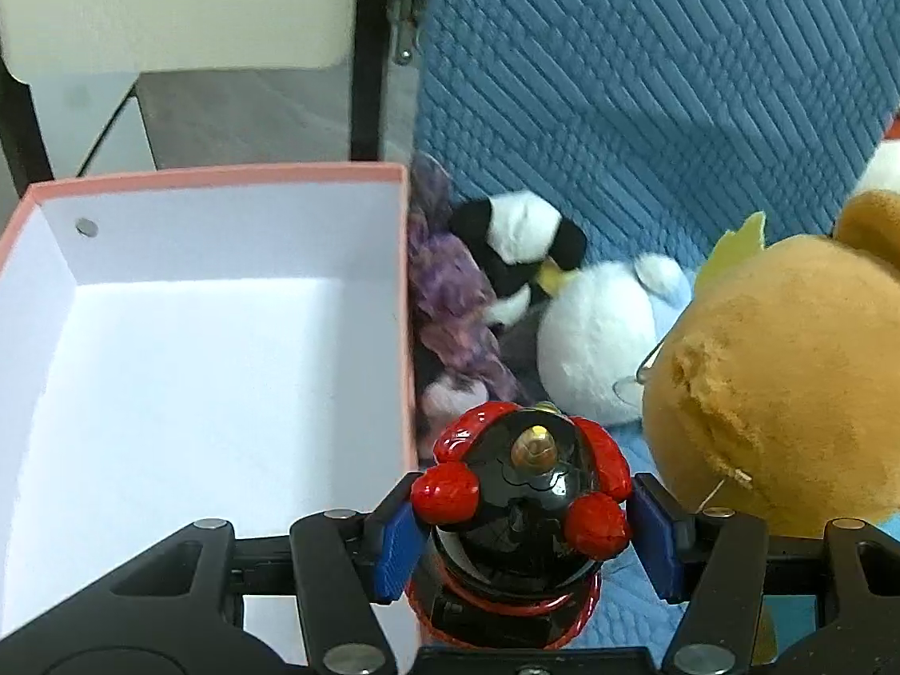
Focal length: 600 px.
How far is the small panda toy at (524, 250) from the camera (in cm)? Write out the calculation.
Physical size ≈ 8.6 cm
Edges: (501, 195), (544, 297)
Apparent size = sqrt((544 - 501)^2 + (297 - 195)^2) = 111 px
Depth = focal length * physical size / apparent size = 600 * 8.6 / 111 = 46.5 cm
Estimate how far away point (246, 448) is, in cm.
38.8
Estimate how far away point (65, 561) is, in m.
0.306
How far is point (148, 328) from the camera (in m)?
0.411
